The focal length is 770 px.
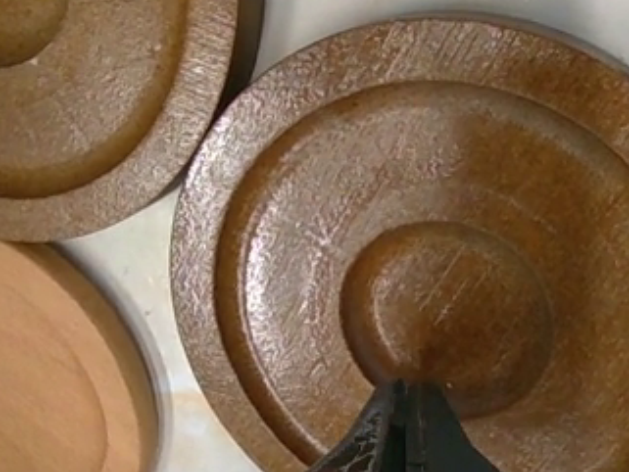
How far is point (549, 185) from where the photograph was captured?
12.5 centimetres

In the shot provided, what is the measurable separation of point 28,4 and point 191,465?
0.106m

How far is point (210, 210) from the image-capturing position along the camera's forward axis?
14.8 cm

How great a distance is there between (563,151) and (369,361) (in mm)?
57

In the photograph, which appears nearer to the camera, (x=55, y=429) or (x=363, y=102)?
(x=363, y=102)

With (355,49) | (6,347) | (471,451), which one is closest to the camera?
(471,451)

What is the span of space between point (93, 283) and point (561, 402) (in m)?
0.105

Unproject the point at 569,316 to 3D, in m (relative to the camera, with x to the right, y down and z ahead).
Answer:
(0.045, 0.014, 0.132)

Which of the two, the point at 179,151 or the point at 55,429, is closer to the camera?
the point at 179,151

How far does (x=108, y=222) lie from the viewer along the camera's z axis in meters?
0.158

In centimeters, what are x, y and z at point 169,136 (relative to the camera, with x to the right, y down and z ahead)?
(-2.6, -1.8, 14.6)

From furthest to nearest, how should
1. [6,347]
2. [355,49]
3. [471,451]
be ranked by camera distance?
1. [6,347]
2. [355,49]
3. [471,451]

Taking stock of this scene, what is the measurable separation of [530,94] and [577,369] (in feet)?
0.167

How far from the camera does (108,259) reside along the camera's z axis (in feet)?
0.573

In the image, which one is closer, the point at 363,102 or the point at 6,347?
the point at 363,102

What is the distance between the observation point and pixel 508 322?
0.452 ft

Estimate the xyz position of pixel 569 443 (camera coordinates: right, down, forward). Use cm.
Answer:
(4.8, 3.9, 13.9)

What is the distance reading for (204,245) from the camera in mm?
151

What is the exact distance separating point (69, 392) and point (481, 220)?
4.18 inches

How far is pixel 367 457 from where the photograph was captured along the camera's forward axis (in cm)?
10.0

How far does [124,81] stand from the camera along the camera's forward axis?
148 millimetres

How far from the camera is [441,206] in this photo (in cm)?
13.4

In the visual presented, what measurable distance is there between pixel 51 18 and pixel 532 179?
93 millimetres
